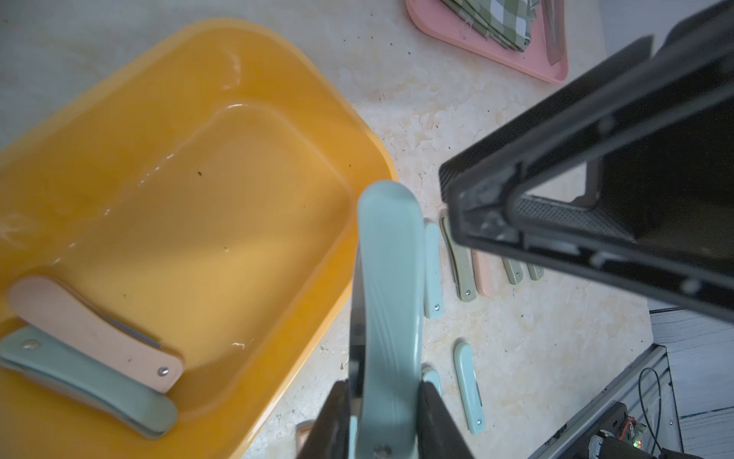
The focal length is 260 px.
1. What is the depth value of the spot at column 157, row 67?
approximately 13.7 centimeters
2. Give me the range from the camera to the spot at column 209, row 128.
approximately 19.6 centimeters
3. Which one is farther, camera-wise: the spot at column 123, row 334 or the spot at column 438, row 143?
the spot at column 438, row 143
4. camera to the spot at column 469, row 427 distance pls
approximately 29.1 centimeters
